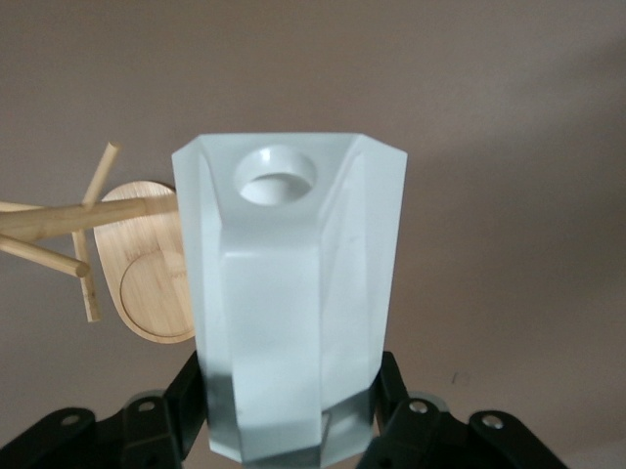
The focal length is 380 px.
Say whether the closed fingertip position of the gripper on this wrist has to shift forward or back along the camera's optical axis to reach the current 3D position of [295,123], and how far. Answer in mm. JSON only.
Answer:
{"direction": "forward", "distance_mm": 318}

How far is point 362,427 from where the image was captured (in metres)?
0.138

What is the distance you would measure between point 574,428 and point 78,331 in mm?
733

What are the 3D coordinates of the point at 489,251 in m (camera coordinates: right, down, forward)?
(0.238, 0.018, 0.518)

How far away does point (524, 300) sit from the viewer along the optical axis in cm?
53.1

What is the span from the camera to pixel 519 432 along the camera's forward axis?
0.100m

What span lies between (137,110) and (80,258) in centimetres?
22.3

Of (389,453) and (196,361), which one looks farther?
(196,361)

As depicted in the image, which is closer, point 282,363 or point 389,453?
point 389,453

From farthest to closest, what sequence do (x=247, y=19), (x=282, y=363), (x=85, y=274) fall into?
(x=247, y=19) > (x=85, y=274) > (x=282, y=363)

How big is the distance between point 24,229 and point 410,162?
412mm

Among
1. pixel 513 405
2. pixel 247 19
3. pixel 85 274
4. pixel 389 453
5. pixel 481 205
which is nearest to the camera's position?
pixel 389 453

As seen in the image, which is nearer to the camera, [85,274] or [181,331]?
[85,274]

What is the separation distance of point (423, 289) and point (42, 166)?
52.3 centimetres

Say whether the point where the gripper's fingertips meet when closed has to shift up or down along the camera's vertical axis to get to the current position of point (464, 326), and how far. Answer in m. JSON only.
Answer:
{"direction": "down", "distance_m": 0.062}

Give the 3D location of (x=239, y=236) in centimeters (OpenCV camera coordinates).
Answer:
(-2.0, 0.0, 9.7)

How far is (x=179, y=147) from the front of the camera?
481 mm

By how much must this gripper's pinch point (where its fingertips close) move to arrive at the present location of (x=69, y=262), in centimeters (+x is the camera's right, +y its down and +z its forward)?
(-13.3, -4.9, 5.4)

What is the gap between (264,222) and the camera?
10.1cm

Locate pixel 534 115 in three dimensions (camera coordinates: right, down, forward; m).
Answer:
(0.286, -0.161, 0.492)

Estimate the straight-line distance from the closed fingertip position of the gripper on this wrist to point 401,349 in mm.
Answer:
404

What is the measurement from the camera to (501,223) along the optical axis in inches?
20.17

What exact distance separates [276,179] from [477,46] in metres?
0.474

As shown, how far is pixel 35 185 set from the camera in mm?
481

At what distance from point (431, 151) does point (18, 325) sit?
60.1cm

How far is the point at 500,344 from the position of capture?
0.540 m

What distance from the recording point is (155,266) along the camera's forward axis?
1.619ft
